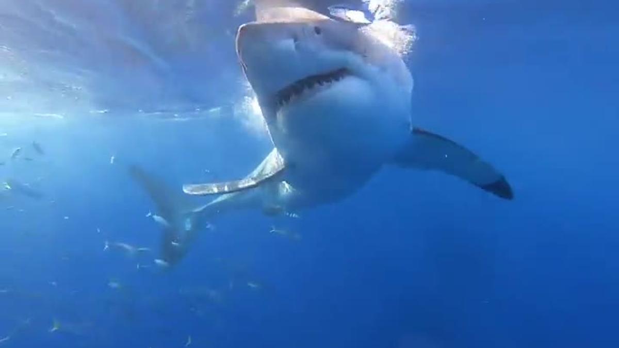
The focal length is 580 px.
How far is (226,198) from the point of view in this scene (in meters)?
10.0

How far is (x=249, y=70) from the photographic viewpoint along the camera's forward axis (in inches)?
157

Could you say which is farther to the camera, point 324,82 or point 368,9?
point 368,9

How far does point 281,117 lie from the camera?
4.52 meters

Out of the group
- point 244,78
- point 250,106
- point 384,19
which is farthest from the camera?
point 250,106

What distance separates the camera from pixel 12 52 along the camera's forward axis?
15.4 meters

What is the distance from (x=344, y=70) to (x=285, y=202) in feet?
12.2

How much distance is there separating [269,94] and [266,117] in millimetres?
521

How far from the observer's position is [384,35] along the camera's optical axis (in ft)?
46.1

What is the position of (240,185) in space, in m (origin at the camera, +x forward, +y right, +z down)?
(5.35, -0.64, 0.11)

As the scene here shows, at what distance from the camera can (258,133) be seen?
3762 cm

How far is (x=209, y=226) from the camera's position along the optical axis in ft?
47.7

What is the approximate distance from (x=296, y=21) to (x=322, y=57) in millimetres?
303

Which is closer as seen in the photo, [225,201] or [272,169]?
[272,169]

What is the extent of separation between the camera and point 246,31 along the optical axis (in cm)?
357

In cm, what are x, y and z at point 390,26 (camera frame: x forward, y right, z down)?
(1419, 196, -359)

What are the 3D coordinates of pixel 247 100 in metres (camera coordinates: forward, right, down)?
(26.38, -2.79, -3.33)

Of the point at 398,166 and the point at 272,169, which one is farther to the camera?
the point at 398,166

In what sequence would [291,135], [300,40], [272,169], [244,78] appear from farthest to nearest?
[244,78], [272,169], [291,135], [300,40]

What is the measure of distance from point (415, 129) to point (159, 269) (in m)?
7.55

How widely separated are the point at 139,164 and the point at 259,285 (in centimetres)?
386

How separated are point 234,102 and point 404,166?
2077 cm

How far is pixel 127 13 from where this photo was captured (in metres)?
12.5
